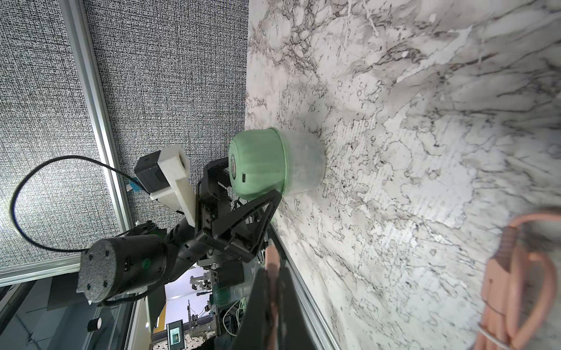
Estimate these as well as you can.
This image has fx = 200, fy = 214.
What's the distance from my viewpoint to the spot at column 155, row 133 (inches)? around 23.9 inches
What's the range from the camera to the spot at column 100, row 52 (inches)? around 19.4 inches
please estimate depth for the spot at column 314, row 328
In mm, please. around 317 millimeters
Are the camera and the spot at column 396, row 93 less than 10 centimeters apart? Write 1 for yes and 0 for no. 0
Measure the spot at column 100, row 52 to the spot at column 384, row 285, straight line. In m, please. around 0.729 meters
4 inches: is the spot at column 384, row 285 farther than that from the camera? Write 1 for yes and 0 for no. 1
